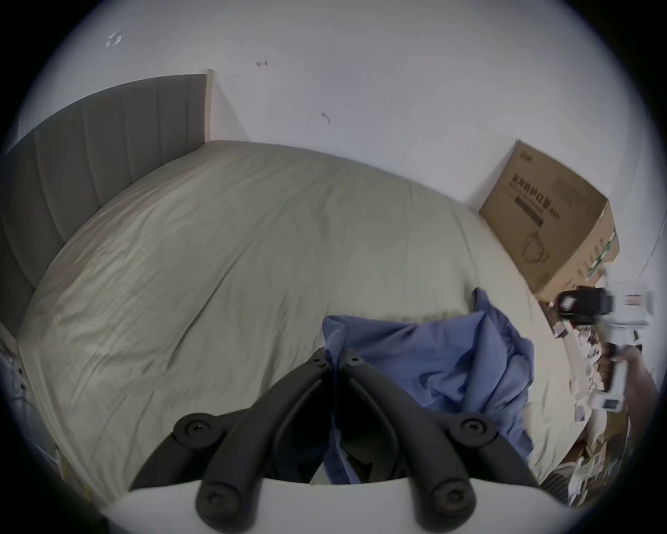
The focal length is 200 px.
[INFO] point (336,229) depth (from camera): 392 millimetres
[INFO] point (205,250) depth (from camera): 279 millimetres
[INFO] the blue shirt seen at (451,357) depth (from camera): 237 millimetres
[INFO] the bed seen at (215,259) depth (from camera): 272 millimetres
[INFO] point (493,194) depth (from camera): 787 millimetres
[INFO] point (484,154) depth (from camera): 677 millimetres
